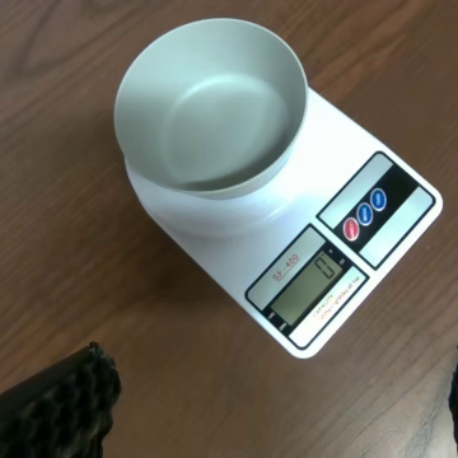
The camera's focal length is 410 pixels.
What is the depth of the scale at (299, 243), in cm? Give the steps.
Physical size ≈ 15.0 cm
Opposite edges: (209, 273), (347, 118)
Apparent size = √((347 − 209)² + (273 − 118)²) = 208 px
Distance from the camera = focal length × physical size ÷ apparent size = 410 × 15.0 ÷ 208 = 29.6 cm
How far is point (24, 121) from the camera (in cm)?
35.7
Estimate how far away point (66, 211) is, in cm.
33.0
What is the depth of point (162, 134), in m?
0.289
